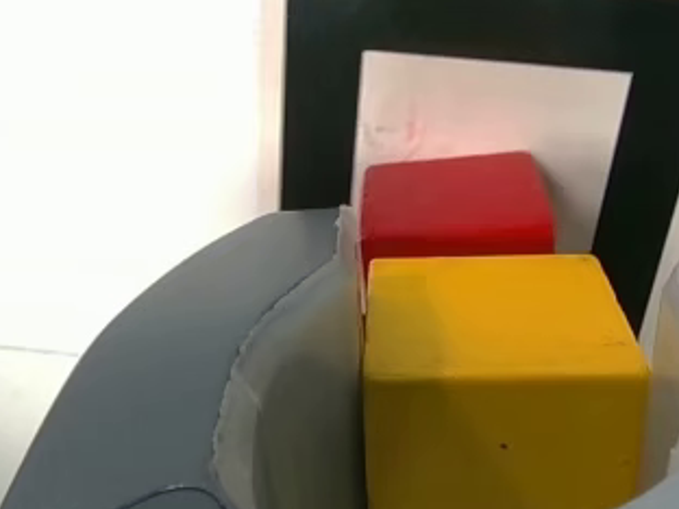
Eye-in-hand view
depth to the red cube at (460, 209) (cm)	17.9
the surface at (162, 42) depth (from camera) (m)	0.198
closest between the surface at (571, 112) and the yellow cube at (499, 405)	yellow cube at (499, 405)
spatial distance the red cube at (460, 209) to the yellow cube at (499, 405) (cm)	6.6
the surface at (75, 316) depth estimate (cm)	23.4
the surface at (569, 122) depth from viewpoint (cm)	19.9
